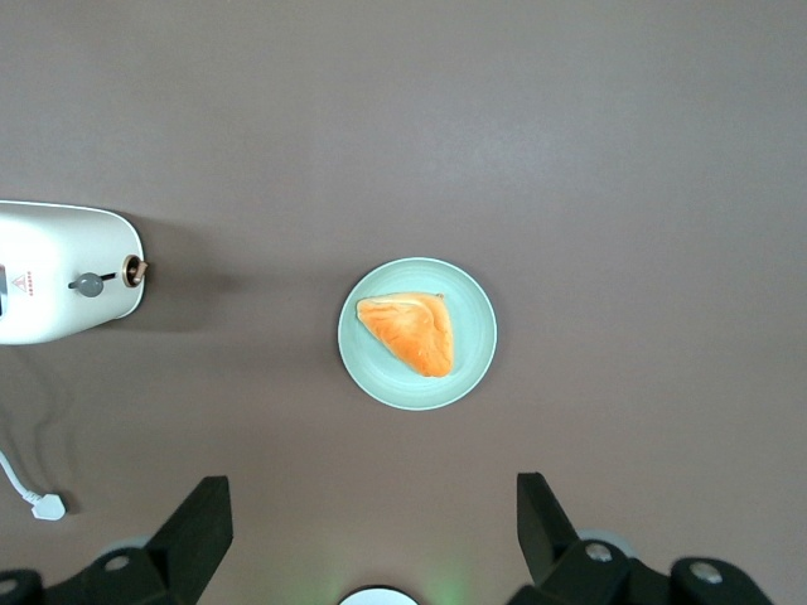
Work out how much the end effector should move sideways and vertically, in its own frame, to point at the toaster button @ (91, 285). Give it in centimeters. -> You'd move 30.2 centimeters to the left and 3.0 centimeters up.
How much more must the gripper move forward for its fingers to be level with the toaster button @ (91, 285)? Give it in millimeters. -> The toaster button @ (91, 285) is 320 millimeters ahead.
